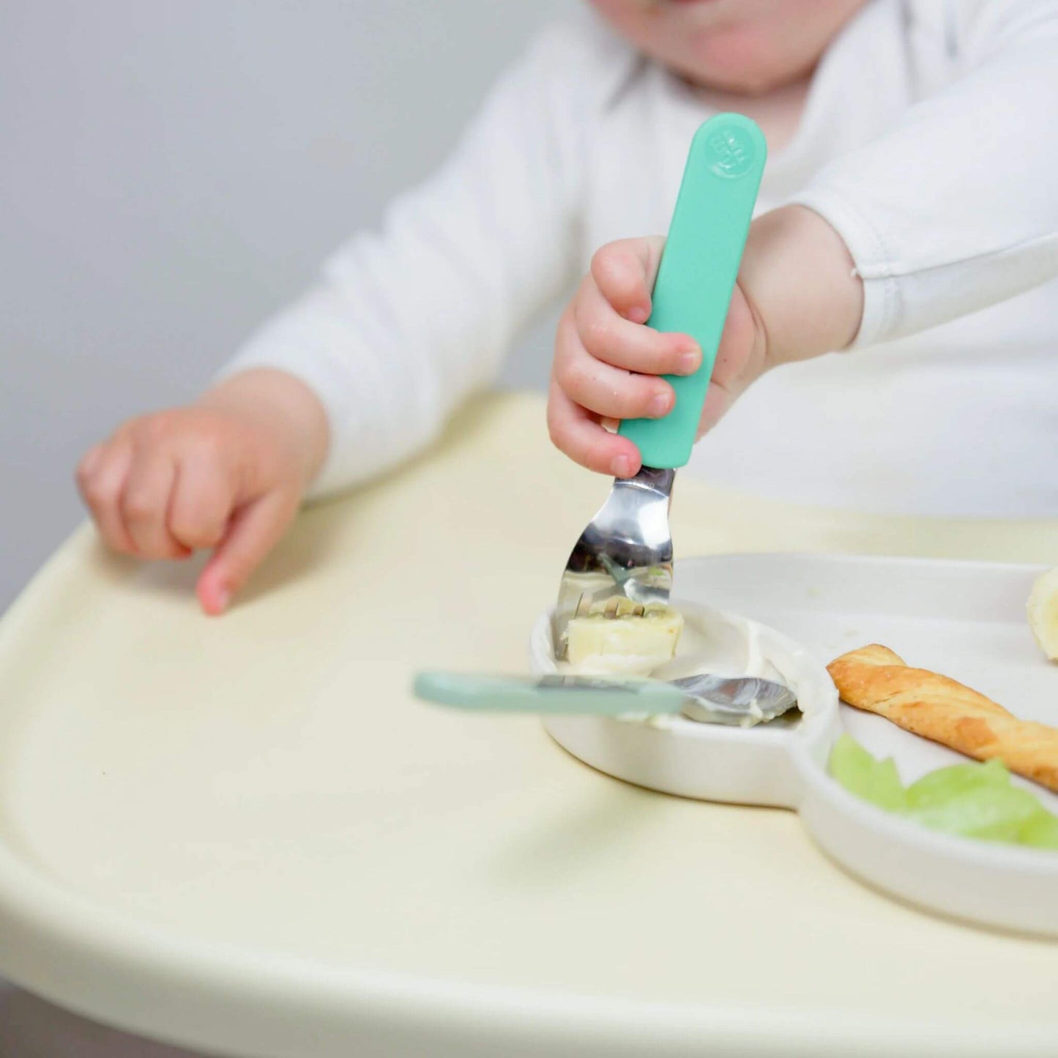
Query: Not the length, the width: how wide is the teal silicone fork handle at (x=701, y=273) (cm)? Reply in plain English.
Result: From the image, the width of the teal silicone fork handle at (x=701, y=273) is estimated at 1.7 centimetres.
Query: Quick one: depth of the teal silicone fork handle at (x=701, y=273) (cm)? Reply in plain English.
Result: Measured from the camera, the teal silicone fork handle at (x=701, y=273) is 47.5 centimetres away.
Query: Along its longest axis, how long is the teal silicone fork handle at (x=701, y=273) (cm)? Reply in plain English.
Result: The physical length of the teal silicone fork handle at (x=701, y=273) comes to roughly 8.5 centimetres.
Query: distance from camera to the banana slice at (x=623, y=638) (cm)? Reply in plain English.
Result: From the lens, the banana slice at (x=623, y=638) is about 45.8 centimetres away.
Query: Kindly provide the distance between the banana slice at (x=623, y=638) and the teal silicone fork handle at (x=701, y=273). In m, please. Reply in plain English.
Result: Measured in 3D, the distance from the banana slice at (x=623, y=638) to the teal silicone fork handle at (x=701, y=273) is 0.090 metres.
